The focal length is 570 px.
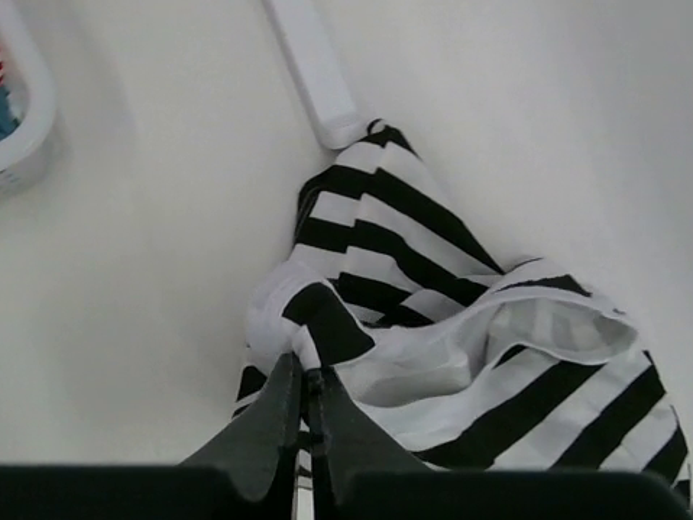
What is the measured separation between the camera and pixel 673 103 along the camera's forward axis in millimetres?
474

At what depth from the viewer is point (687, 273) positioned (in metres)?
0.438

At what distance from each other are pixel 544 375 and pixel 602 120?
0.225 metres

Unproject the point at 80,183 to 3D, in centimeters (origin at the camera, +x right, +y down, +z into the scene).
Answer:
(-18.6, -5.4, 38.8)

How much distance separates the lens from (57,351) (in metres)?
0.357

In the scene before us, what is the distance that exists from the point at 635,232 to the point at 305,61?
0.914 feet

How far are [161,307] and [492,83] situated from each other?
0.303 metres

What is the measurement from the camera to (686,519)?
33mm

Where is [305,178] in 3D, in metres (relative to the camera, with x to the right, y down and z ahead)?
(-0.030, -0.058, 0.412)

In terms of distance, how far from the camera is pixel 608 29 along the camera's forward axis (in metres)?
0.483

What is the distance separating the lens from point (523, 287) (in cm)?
35.5

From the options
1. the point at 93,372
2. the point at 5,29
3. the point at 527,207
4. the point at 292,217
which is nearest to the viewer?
the point at 5,29

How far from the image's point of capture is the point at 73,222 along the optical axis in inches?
14.96

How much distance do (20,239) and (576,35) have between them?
0.452 m

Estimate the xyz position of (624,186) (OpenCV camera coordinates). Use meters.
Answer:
(0.214, -0.056, 0.448)

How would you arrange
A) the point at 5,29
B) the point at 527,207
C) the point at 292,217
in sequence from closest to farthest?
the point at 5,29 → the point at 292,217 → the point at 527,207

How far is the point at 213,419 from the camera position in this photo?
96 mm

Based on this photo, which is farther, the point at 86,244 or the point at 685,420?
the point at 685,420

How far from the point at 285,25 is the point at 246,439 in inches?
15.19

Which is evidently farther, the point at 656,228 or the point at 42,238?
the point at 656,228

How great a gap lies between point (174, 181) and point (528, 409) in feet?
0.917

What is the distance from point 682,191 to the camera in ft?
1.491
